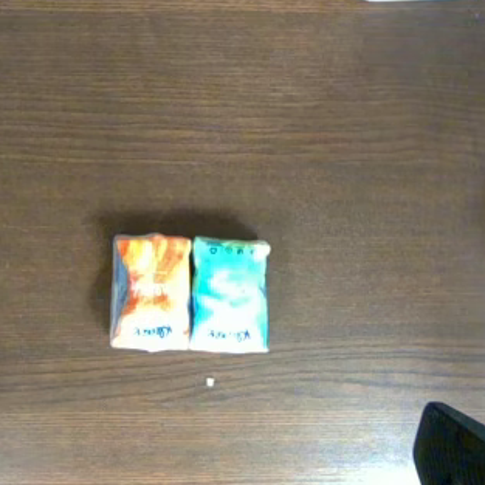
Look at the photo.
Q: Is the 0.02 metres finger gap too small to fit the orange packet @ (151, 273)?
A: Yes.
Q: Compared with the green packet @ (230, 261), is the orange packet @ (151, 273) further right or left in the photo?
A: Left.
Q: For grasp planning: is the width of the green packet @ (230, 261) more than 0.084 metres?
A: No.
